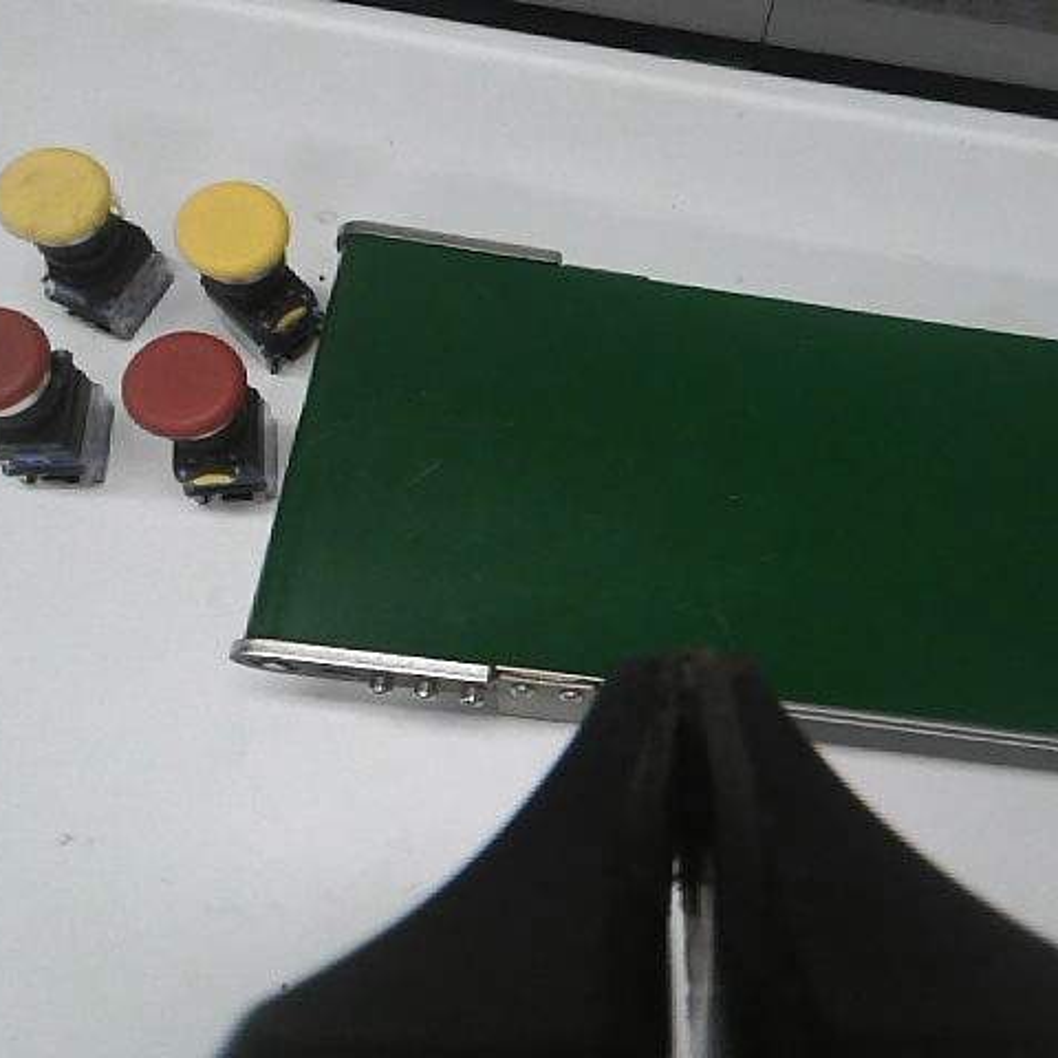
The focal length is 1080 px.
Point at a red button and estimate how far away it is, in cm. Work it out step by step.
Pixel: (184, 384)
Opposite edges: (185, 331), (185, 439)
Size in the image = 439 - 331 = 108 px
Real size ~ 3.7 cm
Distance = focal length * real size / size in the image = 1080 * 3.7 / 108 = 37.0 cm
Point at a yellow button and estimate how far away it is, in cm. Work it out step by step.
Pixel: (234, 225)
Opposite edges: (177, 231), (287, 231)
Size in the image = 287 - 177 = 110 px
Real size ~ 3.6 cm
Distance = focal length * real size / size in the image = 1080 * 3.6 / 110 = 35.3 cm
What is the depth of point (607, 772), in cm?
9.2
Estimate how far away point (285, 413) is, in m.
0.432
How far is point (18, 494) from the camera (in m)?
0.407
